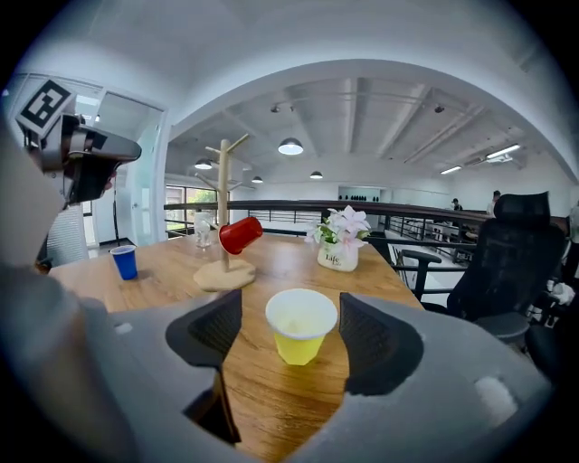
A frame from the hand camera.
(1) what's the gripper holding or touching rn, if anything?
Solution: There's a yellow cup between the gripper's fingers, though it's not clear whether they're touching it.
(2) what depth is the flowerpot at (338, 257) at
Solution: Approximately 0.37 m
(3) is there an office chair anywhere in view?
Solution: Yes, there's a black office chair on the right.
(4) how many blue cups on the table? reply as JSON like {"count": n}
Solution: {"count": 1}
